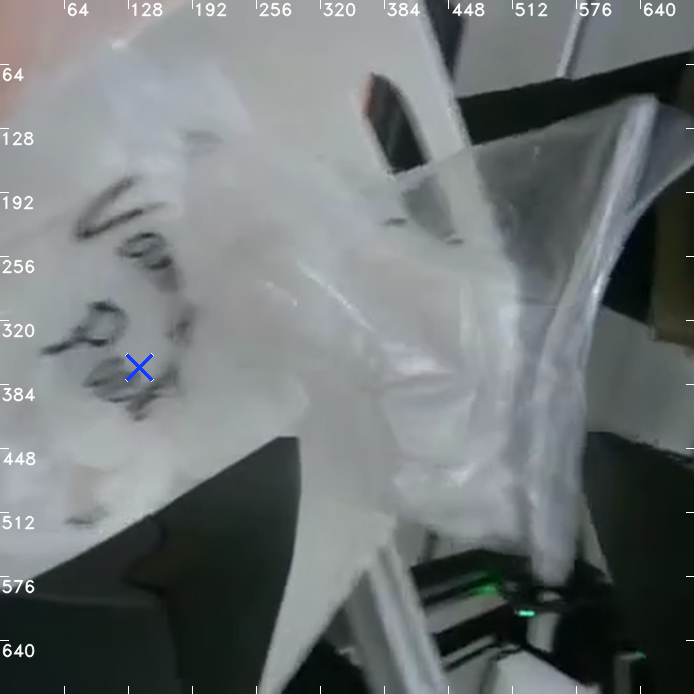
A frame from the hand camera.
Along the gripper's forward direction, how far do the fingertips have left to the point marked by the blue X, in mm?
72

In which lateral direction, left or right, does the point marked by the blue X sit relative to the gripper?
left

